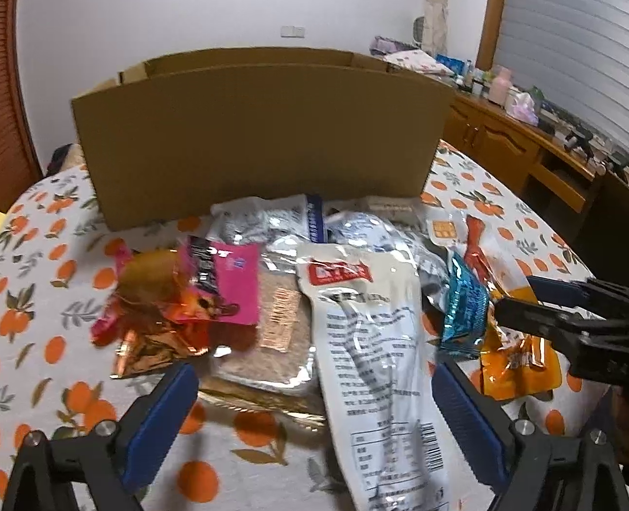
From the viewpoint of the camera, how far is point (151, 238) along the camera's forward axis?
0.214 metres

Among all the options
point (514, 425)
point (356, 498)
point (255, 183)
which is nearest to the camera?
point (514, 425)

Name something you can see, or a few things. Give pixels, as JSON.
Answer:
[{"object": "orange-print cloth", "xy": [2, 327]}]

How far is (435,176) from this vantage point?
1.115 feet

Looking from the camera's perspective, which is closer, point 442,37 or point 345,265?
point 345,265

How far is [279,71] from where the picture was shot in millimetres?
171

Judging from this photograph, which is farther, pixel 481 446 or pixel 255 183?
pixel 255 183

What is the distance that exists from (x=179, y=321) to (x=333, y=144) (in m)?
0.171

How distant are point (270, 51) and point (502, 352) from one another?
426 mm

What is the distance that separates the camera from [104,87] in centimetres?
17.9

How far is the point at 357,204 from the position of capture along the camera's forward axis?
258 millimetres

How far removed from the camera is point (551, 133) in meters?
1.096

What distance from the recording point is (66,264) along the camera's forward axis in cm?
18.4

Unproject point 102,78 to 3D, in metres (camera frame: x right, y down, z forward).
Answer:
(-1.339, -1.166, 1.298)

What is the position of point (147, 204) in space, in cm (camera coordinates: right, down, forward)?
(-13.3, -4.3, 21.1)

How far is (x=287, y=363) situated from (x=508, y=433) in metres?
0.098

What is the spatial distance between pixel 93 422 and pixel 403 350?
16.6cm

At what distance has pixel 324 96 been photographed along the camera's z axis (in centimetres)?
19.3
